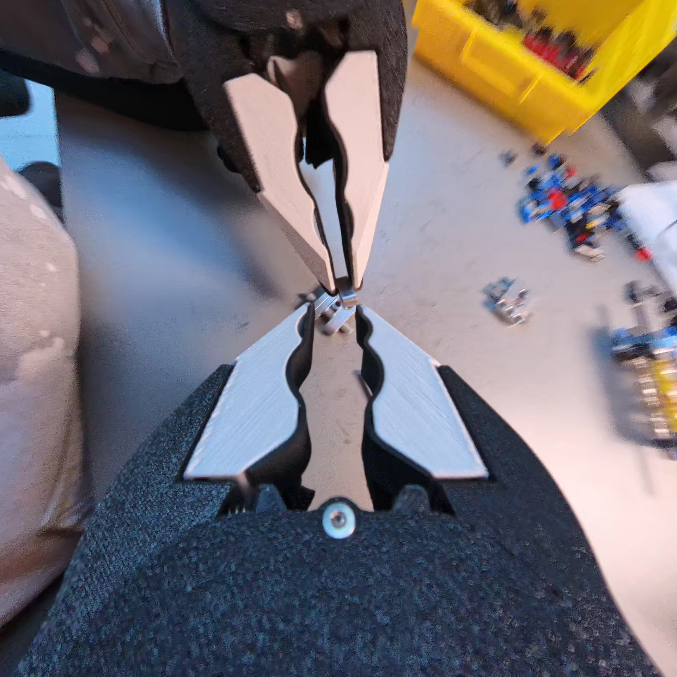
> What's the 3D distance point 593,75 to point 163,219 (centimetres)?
Point 163,219 lies at a distance from point 593,75 of about 50.3 cm.
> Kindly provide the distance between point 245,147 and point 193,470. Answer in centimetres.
Point 193,470 lies at a distance from point 245,147 of about 12.7 cm.
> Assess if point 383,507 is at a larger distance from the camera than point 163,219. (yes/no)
No.
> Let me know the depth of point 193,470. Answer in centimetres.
The depth at point 193,470 is 6.4 cm.
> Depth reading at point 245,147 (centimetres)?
The camera's distance to point 245,147 comes out to 12.3 cm.
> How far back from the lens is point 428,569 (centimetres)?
The depth of point 428,569 is 4.6 cm.
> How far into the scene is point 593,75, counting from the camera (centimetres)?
Point 593,75 lies at roughly 33.8 cm from the camera.
